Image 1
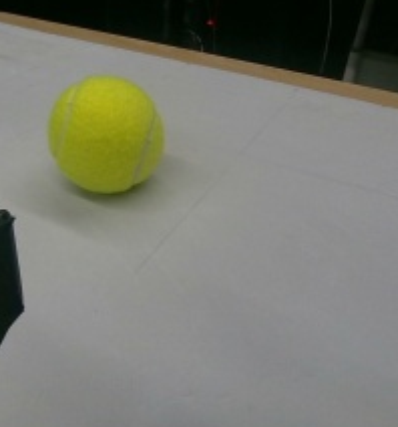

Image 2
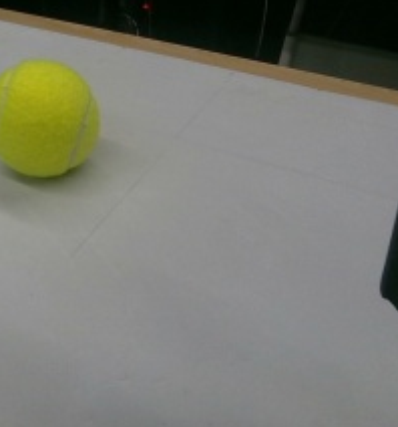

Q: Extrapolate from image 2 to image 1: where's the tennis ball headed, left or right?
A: right
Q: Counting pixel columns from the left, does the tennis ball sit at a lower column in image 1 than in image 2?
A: no
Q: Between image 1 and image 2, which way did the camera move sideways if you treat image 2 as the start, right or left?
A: left
